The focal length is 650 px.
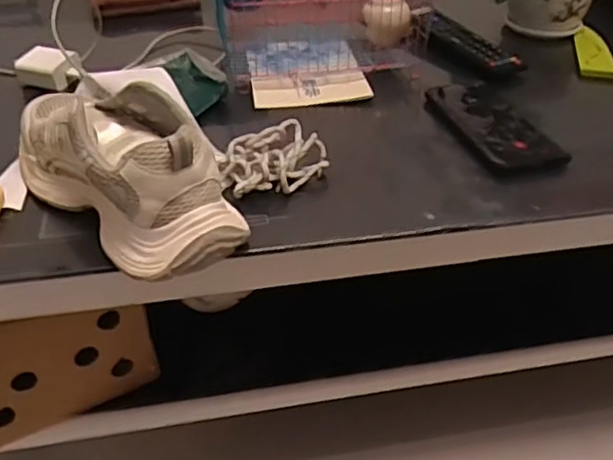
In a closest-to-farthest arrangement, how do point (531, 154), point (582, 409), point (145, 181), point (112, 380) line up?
point (145, 181) → point (531, 154) → point (112, 380) → point (582, 409)

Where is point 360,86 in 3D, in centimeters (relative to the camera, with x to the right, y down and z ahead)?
(6.0, -15.7, 71.5)

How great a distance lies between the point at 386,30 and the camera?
2.345 ft

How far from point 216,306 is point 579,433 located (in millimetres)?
690

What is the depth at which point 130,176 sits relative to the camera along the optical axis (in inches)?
17.11

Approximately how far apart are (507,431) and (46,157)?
894 mm

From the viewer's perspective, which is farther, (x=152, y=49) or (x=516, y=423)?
(x=516, y=423)

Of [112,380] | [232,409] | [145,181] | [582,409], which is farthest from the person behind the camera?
[582,409]

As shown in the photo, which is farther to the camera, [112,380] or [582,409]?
[582,409]

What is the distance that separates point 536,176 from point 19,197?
1.508ft

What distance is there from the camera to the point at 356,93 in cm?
71.0

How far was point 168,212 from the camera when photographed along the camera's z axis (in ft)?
1.46

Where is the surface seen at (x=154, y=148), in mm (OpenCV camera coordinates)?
(-100, -53, 425)

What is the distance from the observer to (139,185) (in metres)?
0.43

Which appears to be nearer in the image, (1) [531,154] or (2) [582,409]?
(1) [531,154]

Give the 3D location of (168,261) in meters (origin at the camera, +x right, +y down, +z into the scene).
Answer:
(-0.097, 0.022, 0.454)

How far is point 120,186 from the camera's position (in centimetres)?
44.3

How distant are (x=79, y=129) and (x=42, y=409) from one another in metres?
0.34

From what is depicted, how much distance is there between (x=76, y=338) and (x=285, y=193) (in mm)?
253

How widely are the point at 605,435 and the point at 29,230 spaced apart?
0.94 m

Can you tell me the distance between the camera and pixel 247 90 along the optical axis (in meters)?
0.71

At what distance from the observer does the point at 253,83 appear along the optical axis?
72.4 cm

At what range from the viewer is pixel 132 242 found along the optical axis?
0.47 meters
